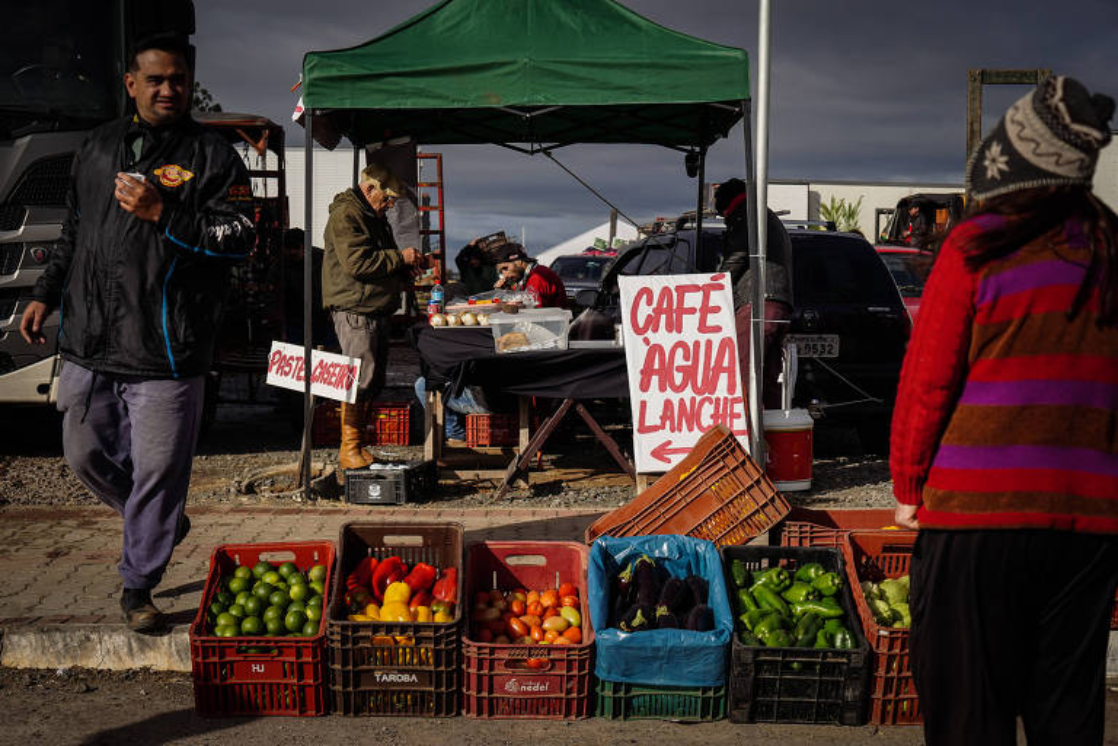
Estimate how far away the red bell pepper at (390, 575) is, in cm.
432.8
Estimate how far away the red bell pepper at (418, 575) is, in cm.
432.0
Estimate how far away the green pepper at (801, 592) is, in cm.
419.9
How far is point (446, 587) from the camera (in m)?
4.254
